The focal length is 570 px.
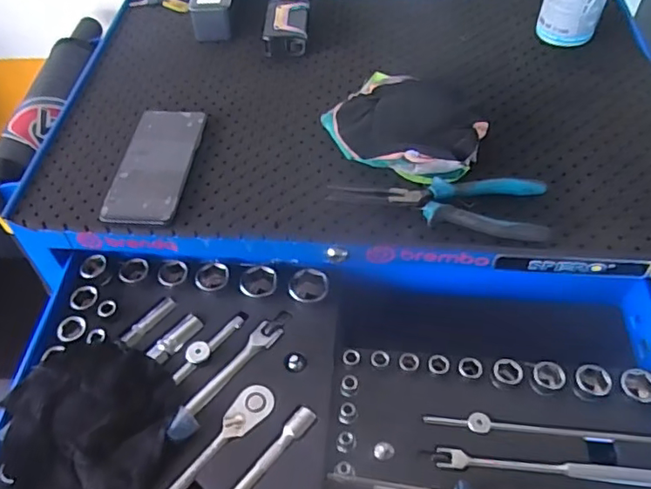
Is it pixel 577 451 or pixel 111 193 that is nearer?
pixel 577 451

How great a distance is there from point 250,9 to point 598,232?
0.507m

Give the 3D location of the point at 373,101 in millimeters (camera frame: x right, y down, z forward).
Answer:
(48, -147, 592)

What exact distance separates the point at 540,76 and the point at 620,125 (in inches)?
4.24

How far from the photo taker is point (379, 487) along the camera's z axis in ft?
1.504

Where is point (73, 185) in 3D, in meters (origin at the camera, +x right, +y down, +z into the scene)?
(-0.261, -0.062, 0.567)

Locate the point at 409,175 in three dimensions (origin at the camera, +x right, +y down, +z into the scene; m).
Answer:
(0.081, -0.068, 0.570)

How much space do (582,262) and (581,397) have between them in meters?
0.117

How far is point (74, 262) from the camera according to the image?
58.5cm

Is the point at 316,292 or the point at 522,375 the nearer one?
the point at 522,375

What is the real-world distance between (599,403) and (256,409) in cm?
29.5

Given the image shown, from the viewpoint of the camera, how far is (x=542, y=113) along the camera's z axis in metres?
0.622

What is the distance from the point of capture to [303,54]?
69.1 cm

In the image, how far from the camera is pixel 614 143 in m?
0.584

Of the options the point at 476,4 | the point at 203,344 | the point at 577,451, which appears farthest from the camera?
the point at 476,4

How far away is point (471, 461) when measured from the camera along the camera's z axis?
18.72 inches

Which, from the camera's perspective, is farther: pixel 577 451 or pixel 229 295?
pixel 229 295

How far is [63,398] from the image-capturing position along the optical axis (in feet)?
1.593

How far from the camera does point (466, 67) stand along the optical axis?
0.676m

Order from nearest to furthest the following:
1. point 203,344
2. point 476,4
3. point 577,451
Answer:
point 577,451 → point 203,344 → point 476,4

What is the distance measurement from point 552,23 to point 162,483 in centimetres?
64.5

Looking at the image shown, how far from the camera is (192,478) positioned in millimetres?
467

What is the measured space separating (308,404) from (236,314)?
0.394 feet
